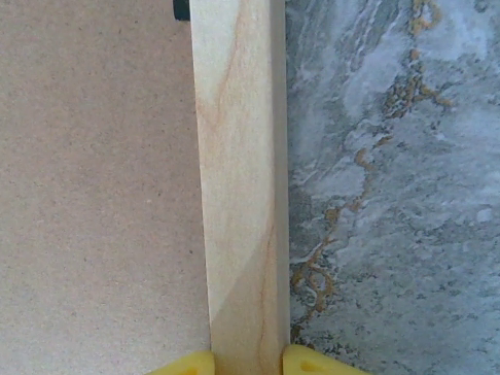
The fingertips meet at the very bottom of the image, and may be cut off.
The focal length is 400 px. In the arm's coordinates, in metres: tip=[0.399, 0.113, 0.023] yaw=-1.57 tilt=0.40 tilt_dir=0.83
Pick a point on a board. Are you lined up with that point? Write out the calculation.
Board: pixel (237, 4)
Spot straight below the gripper: (248, 369)
Gap right in the image ≈ 0.001 m
Gap up in the image ≈ 0.077 m
Image right, in the arm's axes = (cos(yaw), sin(yaw)) = (cos(-1.57), sin(-1.57)) = (0.001, -1.000)
Image up, in the arm's axes = (-sin(yaw), cos(yaw)) = (1.000, 0.001)
Move = gap right * image right + gap up * image up = 0.001 * (0.001, -1.000) + 0.077 * (1.000, 0.001) = (0.077, -0.001) m
Target = tip + move = (0.399, 0.113) + (0.077, -0.001) = (0.476, 0.112) m
Distance to move = sqrt(0.077^2 + (-0.001)^2) = 0.077 m
Lined up (within 0.02 m)? 0.077 >= 0.02, so no
